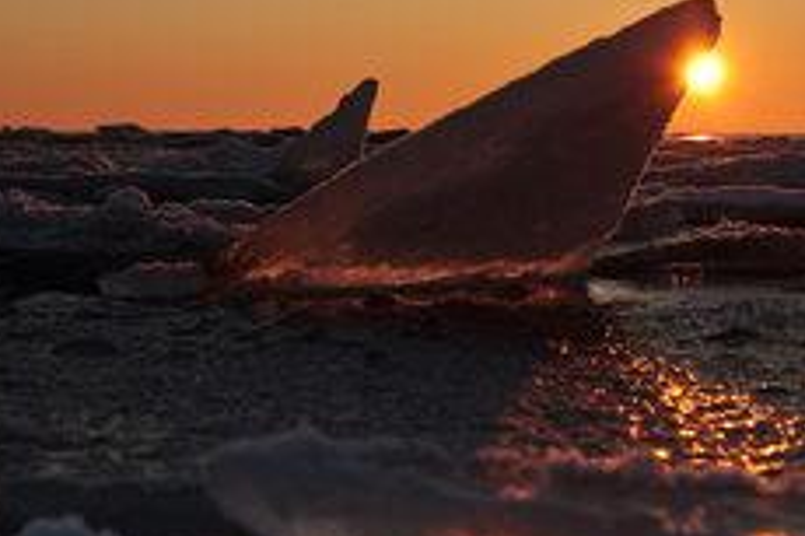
Question: How long is the large upright ice shard at (x=491, y=176)?
Answer: ~0.72 m

Question: please estimate depth for the large upright ice shard at (x=491, y=176)
Answer: ~2.33 m

